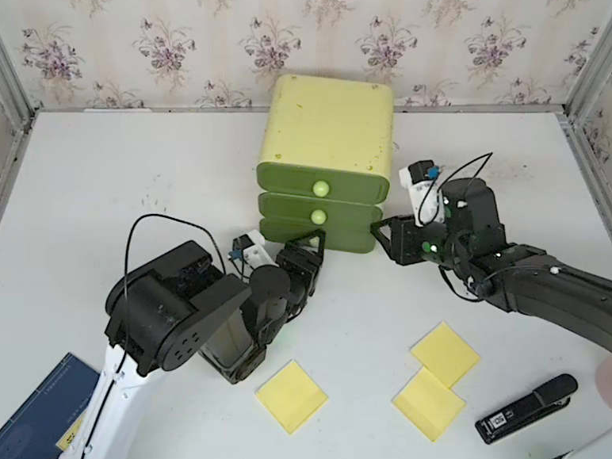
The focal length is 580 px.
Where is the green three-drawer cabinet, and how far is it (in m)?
(323, 171), 0.849 m
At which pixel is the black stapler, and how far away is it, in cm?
(546, 399), 80.3 cm
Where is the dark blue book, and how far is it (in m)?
(19, 456), 0.789 m
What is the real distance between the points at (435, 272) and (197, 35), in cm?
64.3
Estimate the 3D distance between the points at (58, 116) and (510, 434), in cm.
103.3
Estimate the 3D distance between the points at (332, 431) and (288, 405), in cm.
7.1
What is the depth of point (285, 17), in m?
1.111
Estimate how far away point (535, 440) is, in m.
0.821
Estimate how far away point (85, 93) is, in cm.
123.4
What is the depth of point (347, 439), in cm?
82.1
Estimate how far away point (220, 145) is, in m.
1.240
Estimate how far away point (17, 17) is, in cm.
108.1
